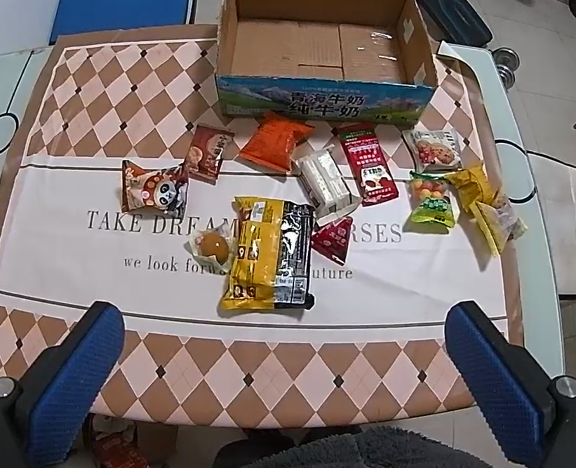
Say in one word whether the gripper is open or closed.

Open

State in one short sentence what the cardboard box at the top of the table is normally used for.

It is normally used for packing and carrying goods.

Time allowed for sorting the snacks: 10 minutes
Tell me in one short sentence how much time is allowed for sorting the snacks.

The time allowed for sorting the snacks is 10 minutes.

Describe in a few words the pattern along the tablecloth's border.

Brown and cream diamonds

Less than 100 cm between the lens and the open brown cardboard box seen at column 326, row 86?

yep

